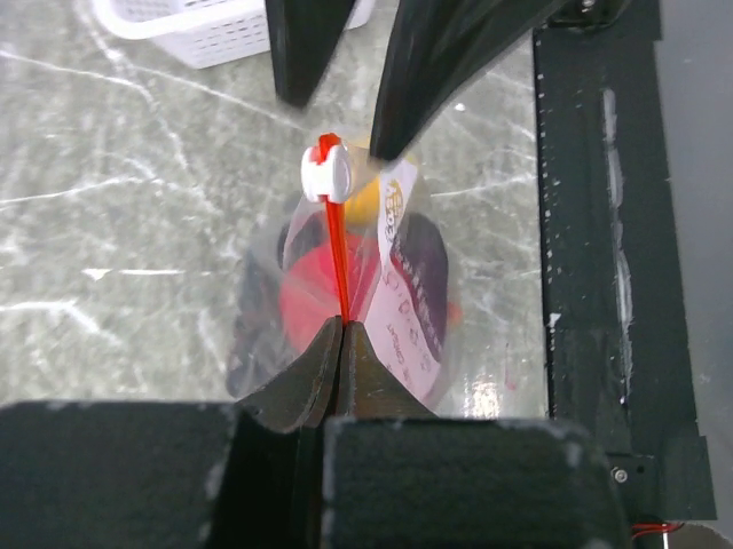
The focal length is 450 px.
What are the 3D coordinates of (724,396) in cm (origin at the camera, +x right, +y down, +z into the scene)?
(30.8, 10.2, 38.0)

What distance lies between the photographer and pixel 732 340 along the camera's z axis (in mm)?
388

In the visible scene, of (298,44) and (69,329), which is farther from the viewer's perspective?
(69,329)

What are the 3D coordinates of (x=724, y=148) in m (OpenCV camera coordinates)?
(0.339, -0.122, 0.418)

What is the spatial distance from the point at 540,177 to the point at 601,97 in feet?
0.335

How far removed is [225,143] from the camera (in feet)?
1.451

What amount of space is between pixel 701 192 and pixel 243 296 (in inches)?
17.15

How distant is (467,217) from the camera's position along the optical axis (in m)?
0.420

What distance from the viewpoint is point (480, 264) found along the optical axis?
0.412 metres

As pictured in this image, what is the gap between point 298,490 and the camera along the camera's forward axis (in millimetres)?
55

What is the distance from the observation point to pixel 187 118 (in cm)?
44.9

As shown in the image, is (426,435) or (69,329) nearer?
(426,435)

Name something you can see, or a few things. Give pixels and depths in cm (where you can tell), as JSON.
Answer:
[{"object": "fake food", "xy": [301, 307]}, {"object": "zip strip", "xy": [337, 252]}, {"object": "slider", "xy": [322, 168], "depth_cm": 12.5}]

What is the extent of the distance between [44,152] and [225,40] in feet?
0.722

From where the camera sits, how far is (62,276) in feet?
1.391

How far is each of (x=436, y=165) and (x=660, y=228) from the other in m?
0.212

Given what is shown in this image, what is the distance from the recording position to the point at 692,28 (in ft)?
1.446

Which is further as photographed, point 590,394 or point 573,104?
point 573,104
